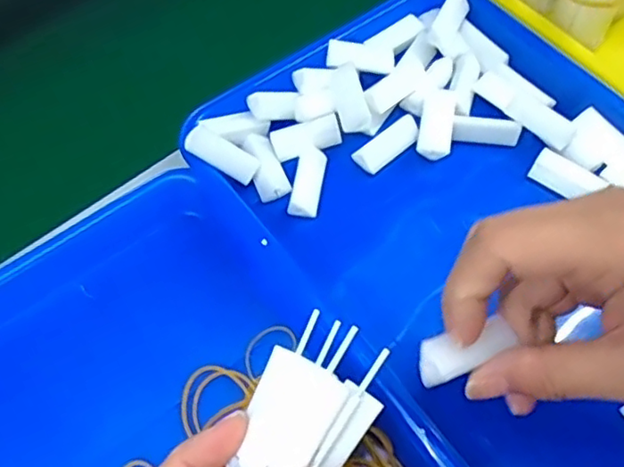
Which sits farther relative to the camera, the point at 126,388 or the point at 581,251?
the point at 126,388

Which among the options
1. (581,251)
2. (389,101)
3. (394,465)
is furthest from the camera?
(389,101)

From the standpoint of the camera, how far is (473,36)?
0.438 m

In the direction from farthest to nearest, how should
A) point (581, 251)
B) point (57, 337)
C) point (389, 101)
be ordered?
point (389, 101) → point (57, 337) → point (581, 251)

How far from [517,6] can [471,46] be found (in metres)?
0.043

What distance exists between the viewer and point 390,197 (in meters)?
0.399

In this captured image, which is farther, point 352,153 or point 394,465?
point 352,153

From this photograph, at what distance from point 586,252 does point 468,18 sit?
0.907 ft

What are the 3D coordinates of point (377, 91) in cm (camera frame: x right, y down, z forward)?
(4.5, -9.8, 42.1)

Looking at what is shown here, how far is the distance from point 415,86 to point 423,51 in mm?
37

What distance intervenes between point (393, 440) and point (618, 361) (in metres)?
0.125

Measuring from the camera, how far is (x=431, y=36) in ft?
1.420

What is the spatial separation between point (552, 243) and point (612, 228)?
0.021 meters

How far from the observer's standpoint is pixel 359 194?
397 millimetres

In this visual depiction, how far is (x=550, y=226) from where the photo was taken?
0.229 m

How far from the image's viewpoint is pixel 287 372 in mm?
249

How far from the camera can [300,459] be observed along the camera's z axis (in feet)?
0.751

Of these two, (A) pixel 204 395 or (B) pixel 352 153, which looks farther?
(B) pixel 352 153

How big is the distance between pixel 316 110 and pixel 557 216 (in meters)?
0.209

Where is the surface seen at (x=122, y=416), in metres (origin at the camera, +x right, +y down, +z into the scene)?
(-0.120, 0.116, 0.387)

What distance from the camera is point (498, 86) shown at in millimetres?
418

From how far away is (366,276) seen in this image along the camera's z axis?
1.230ft

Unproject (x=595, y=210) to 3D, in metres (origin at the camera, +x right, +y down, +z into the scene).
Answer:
(0.107, -0.009, 0.231)
